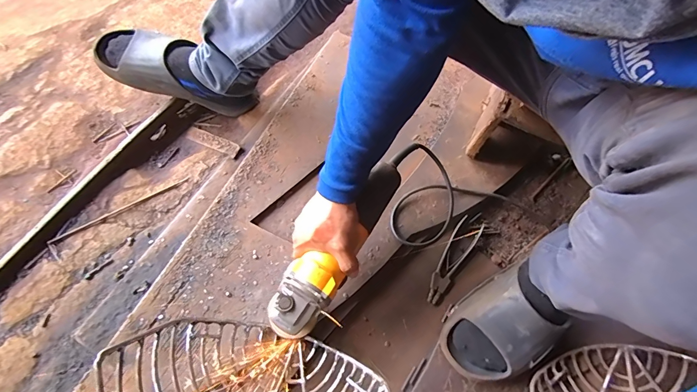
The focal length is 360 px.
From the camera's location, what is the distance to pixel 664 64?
0.572 feet

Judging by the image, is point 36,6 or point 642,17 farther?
point 36,6

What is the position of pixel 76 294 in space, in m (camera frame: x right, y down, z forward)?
(-0.404, 0.146, 0.534)

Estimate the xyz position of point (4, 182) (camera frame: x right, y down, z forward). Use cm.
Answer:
(-58.9, -2.4, 61.6)

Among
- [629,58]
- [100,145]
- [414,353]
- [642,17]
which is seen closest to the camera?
[642,17]

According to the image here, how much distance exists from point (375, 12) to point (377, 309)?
1.346 feet

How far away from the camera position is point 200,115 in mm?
703

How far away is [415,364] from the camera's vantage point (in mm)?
523

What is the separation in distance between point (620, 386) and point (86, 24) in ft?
3.97

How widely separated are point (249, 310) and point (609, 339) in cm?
52.1

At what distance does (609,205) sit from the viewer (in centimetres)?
21.9

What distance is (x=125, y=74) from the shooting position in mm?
611

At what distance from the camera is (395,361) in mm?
520

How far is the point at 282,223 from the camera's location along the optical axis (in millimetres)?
591

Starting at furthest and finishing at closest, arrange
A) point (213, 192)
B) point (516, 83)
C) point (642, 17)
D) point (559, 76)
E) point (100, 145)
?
point (100, 145) → point (213, 192) → point (516, 83) → point (559, 76) → point (642, 17)

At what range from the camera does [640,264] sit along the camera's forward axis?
0.20 metres

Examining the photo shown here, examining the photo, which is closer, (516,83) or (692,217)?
(692,217)

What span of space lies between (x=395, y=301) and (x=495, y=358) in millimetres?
157

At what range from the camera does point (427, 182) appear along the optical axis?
637mm

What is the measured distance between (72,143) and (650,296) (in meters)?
0.83

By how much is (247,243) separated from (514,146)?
20.17 inches

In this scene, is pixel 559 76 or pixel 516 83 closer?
pixel 559 76

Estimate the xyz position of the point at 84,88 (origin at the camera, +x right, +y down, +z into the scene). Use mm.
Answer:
(-523, -212, 710)
